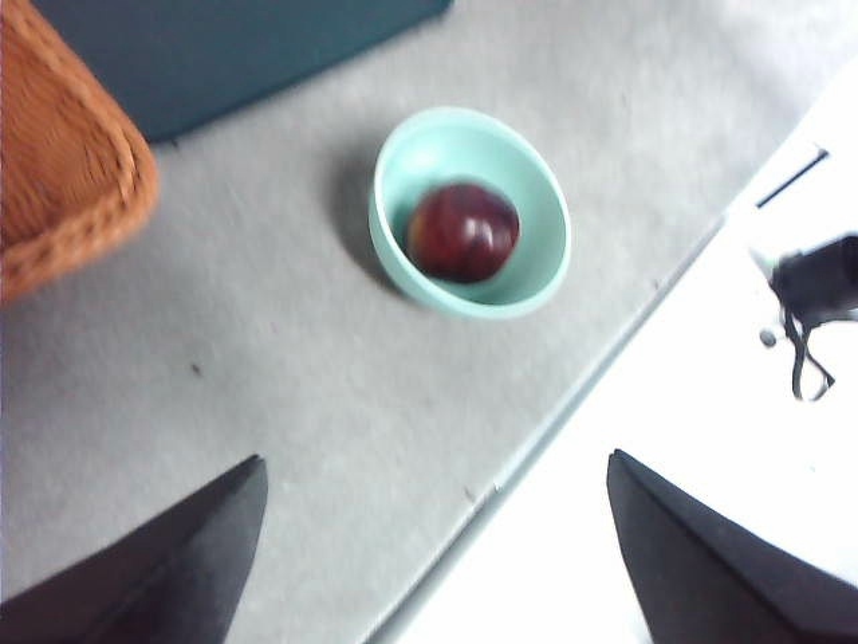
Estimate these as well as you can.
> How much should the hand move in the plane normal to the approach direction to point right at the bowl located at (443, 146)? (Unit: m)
You'd move 0.001 m to the right and 0.042 m up.
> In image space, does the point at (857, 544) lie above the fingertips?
No.
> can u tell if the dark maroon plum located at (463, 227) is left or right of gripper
Right, I think.
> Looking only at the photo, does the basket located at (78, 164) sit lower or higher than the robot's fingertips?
In the photo, the basket located at (78, 164) appears higher than the robot's fingertips.
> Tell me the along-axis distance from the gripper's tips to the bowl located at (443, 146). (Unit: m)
Around 0.270 m to go.
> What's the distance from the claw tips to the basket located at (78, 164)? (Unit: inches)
9.0 in from the fingertips.
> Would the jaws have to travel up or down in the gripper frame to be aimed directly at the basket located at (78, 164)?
It's up in the gripper's frame.
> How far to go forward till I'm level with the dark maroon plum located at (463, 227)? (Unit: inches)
Estimated 8.2 in.
